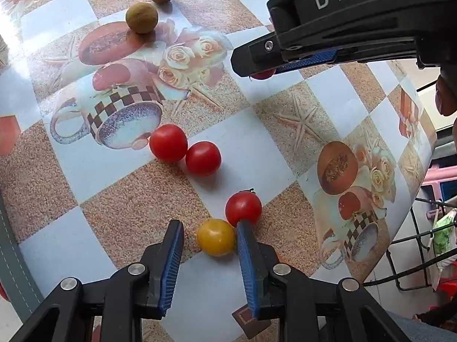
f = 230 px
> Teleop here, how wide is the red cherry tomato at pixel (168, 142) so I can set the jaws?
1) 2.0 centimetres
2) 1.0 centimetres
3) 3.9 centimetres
1
